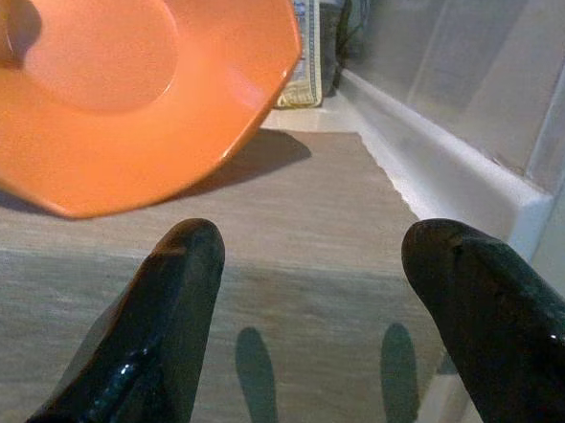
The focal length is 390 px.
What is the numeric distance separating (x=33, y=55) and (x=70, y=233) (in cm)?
11.2

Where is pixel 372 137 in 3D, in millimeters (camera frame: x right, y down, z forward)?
(76, -63, 326)

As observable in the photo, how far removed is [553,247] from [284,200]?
4.61 inches

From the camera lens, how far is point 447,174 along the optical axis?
0.20m

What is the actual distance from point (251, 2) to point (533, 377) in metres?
0.21

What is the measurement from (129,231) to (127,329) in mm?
110

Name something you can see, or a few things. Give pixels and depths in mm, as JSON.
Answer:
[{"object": "bowl", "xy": [124, 77], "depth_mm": 221}]

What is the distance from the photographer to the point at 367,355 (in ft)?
0.51

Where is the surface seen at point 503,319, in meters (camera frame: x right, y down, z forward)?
(0.038, 0.018, 0.066)

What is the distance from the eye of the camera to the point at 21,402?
183mm

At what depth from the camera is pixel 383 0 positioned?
397mm

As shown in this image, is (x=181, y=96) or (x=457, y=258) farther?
(x=181, y=96)

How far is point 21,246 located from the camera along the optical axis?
0.15 m

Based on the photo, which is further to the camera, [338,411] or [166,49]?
[166,49]

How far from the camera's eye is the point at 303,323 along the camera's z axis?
151mm

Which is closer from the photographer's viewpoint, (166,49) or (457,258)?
(457,258)

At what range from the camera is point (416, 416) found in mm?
177

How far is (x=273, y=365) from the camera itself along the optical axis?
162 millimetres
